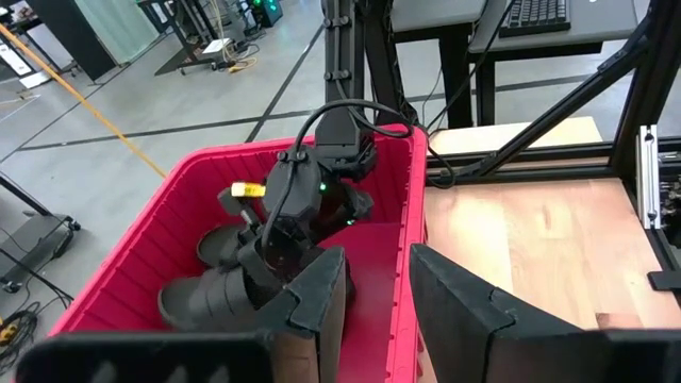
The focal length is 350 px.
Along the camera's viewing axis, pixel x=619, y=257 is 503 mm out.
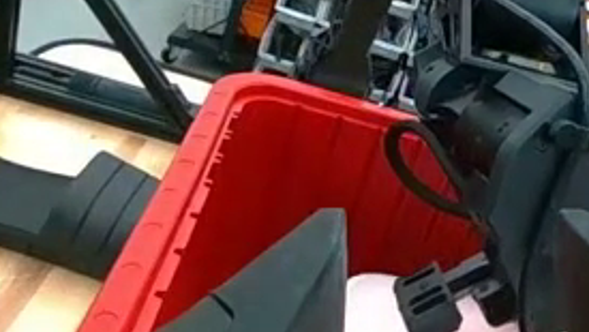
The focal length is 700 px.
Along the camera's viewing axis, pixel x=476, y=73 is 347 mm out.
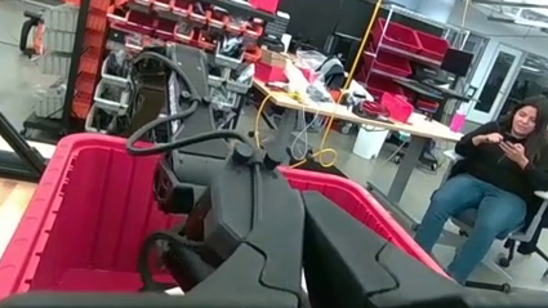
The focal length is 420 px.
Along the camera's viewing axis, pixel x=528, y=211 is 2530 mm out.
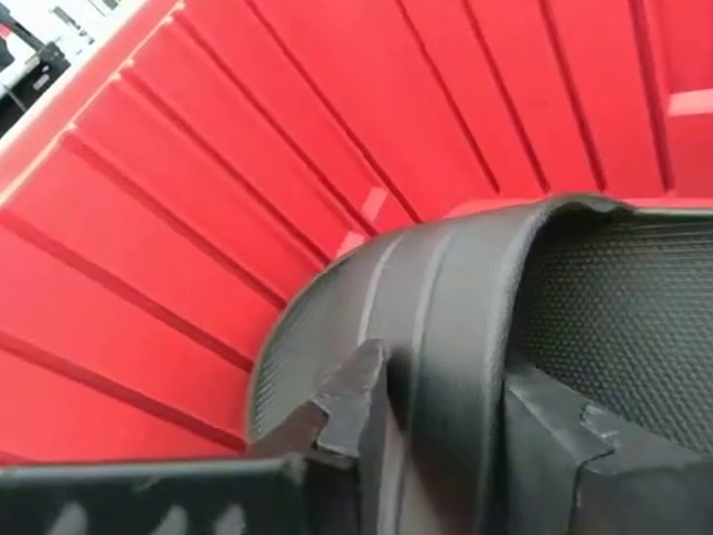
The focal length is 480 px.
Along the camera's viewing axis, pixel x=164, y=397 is 199 mm out.
